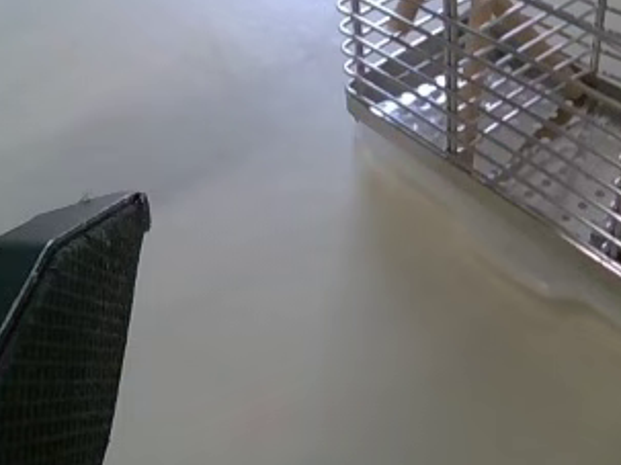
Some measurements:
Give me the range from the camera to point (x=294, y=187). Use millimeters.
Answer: That's 345 mm.
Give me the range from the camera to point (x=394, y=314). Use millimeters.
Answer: That's 292 mm.
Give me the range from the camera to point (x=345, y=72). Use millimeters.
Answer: That's 362 mm.
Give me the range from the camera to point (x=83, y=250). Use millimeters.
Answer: That's 82 mm.
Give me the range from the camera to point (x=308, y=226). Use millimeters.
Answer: That's 328 mm.
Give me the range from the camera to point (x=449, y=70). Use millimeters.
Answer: That's 296 mm.
